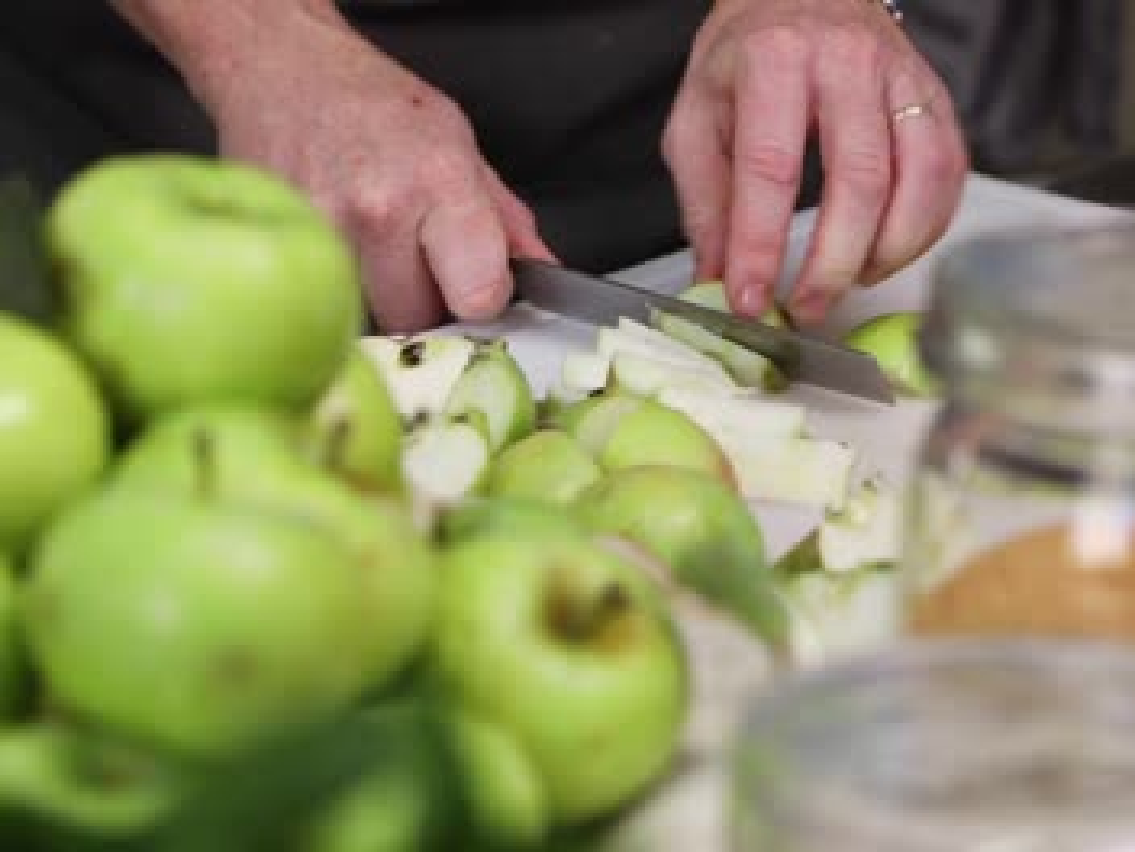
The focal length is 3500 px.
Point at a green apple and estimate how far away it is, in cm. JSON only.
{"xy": [188, 621], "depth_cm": 75.0}
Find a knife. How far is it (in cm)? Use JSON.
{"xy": [723, 324], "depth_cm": 120.8}
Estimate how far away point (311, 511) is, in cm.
77.2
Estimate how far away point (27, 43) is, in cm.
152.0
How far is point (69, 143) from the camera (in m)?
1.516
